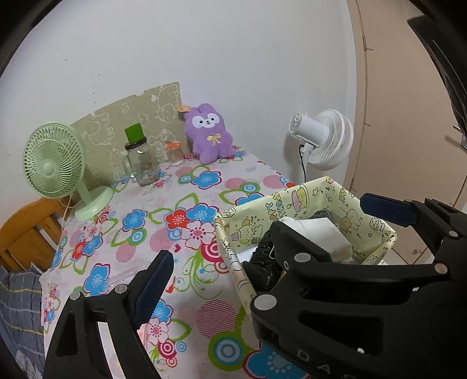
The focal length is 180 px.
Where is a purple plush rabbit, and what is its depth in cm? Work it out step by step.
Pixel: (205, 128)
Endpoints: (191, 140), (224, 126)
Span in pixels = √((224 - 191)² + (140 - 126)²) = 36 px
True span ≈ 11.5 cm
Distance from the camera = focal length · true span / span in pixels = 180 · 11.5 / 36 = 57.5 cm
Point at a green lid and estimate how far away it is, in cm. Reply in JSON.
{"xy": [135, 134], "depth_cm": 42.2}
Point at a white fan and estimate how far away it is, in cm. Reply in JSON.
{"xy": [326, 134], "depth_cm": 64.4}
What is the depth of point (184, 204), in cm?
41.0
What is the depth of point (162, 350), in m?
0.169
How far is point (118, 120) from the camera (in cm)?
47.1
